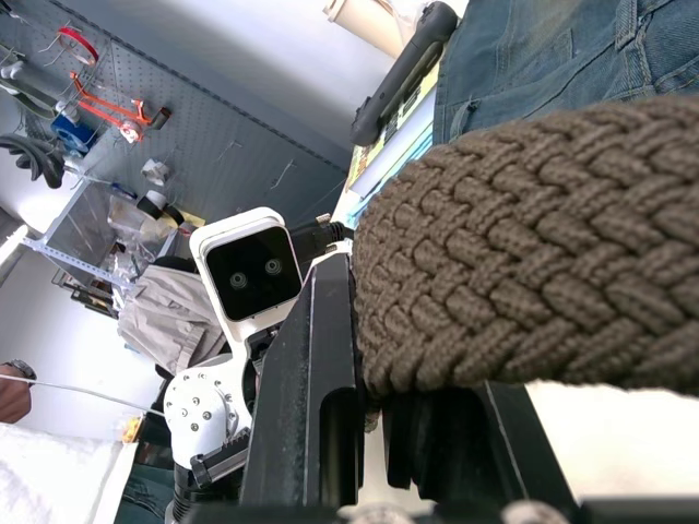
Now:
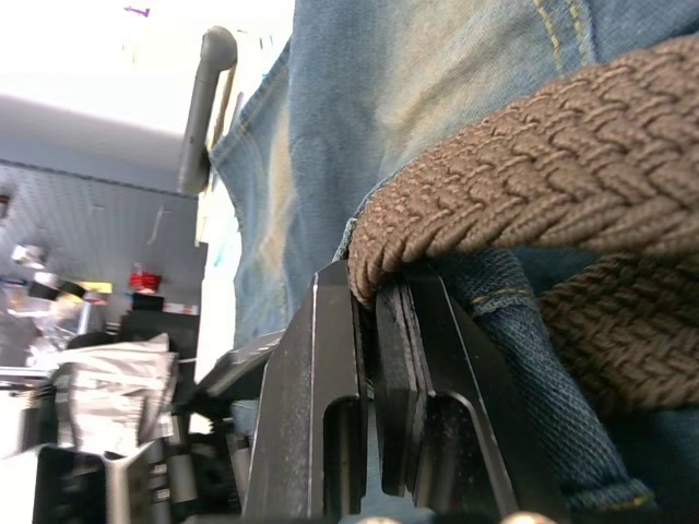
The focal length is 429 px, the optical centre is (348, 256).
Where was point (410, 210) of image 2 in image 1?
moved
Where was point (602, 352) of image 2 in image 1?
out of view
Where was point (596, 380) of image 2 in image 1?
out of view
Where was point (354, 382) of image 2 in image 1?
on the gripper
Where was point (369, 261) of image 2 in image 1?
moved
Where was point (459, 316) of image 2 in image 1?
on the gripper
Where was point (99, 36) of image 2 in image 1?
out of view
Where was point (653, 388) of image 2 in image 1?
out of view
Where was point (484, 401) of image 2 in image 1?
on the gripper
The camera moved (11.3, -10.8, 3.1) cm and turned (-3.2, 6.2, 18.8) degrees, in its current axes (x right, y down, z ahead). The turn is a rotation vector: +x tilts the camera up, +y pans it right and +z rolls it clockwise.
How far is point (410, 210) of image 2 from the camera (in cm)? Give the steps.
In image 1: it moved, so can't triangulate
Depth by eye ~ 7.1 cm
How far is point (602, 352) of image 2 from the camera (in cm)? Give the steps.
In image 1: out of view, so can't triangulate
Depth by eye ~ 8.7 cm
